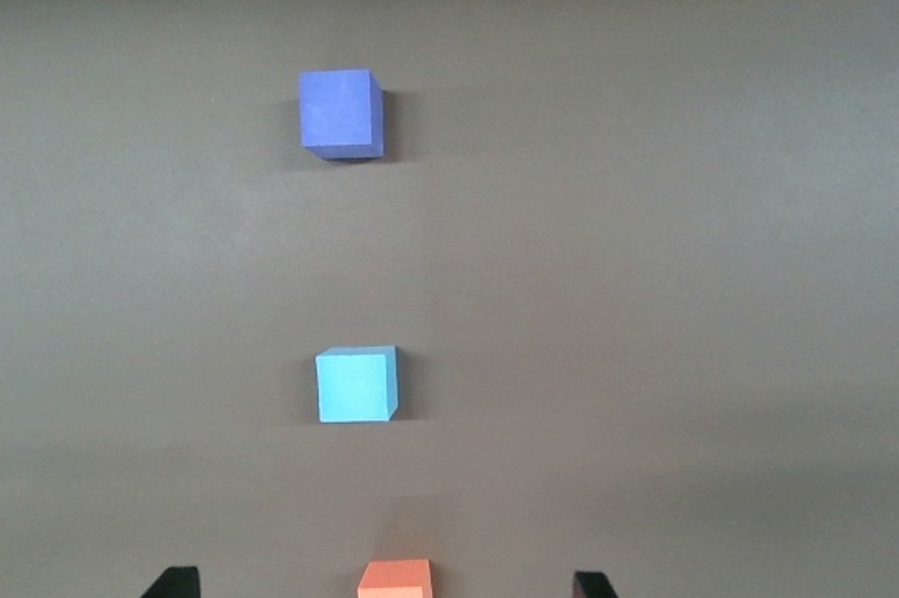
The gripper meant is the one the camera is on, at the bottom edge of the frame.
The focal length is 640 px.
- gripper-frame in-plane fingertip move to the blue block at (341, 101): left: 62 millimeters / up: 224 millimeters
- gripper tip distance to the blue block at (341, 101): 448 millimeters
